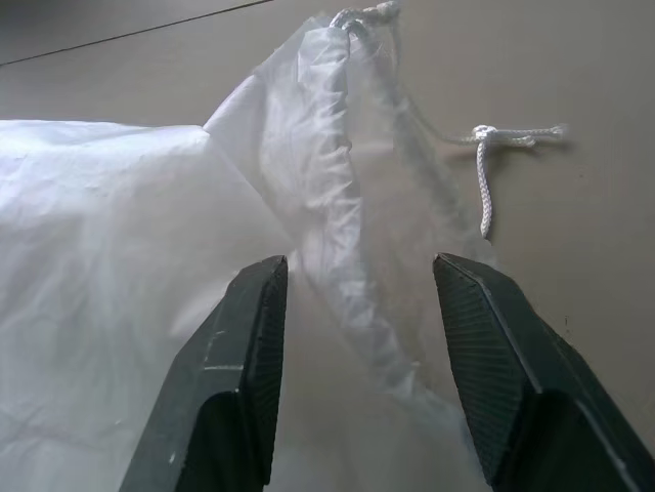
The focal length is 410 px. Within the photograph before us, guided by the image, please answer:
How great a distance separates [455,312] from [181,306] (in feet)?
0.214

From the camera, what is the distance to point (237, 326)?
0.068 m

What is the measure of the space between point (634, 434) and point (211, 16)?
0.193m

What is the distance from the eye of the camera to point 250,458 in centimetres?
6.5

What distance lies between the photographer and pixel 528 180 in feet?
0.483

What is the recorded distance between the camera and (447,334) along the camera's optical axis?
90 mm

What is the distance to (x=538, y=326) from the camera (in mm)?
67

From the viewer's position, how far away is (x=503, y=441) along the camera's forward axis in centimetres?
6.5

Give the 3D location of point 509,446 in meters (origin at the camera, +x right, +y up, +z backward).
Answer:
(0.028, -0.031, -0.063)

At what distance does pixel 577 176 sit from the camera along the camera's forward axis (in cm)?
14.9

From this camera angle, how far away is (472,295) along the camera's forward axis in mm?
77

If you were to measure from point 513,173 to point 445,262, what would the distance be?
0.075 meters

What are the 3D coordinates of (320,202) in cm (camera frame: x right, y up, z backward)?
(-0.2, 1.2, -10.8)

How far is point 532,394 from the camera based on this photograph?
5.8cm

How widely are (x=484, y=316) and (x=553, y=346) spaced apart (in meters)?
0.012

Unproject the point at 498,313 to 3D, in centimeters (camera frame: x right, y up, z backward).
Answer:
(2.9, -1.1, -6.8)
